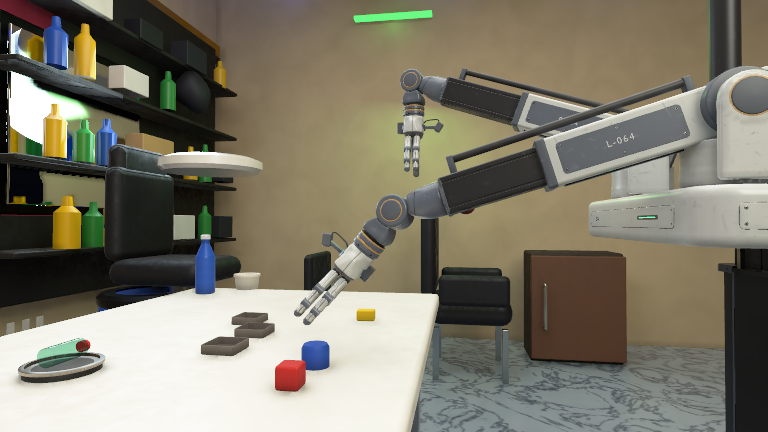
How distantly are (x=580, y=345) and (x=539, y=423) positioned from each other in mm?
1132

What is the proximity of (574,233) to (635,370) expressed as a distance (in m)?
1.18

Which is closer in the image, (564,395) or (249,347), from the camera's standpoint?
(249,347)

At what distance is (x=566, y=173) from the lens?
763mm

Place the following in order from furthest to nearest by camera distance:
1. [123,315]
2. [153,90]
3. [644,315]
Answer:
1. [644,315]
2. [153,90]
3. [123,315]

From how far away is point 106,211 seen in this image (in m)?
2.25

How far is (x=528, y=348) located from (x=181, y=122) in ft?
10.11

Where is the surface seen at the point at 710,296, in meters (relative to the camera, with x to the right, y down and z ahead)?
(2.662, 0.656, 3.702)

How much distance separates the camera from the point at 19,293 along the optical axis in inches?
90.08

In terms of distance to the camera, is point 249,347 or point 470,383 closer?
point 249,347

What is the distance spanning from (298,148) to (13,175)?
91.80 inches

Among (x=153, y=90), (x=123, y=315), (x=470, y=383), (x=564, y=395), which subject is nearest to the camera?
(x=123, y=315)

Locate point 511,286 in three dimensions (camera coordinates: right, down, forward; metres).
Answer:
(1.110, 0.614, 3.952)

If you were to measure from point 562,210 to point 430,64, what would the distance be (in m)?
1.74

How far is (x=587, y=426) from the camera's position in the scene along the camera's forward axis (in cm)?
227.2

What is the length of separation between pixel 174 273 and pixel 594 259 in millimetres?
2723

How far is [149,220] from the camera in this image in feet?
8.08

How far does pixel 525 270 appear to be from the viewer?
3577 mm

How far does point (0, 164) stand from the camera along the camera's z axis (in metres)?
2.18

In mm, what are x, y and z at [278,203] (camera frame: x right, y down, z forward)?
(-999, -118, 4301)

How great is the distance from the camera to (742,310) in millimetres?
914

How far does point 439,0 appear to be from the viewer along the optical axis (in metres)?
4.09

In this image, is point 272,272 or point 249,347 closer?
point 249,347
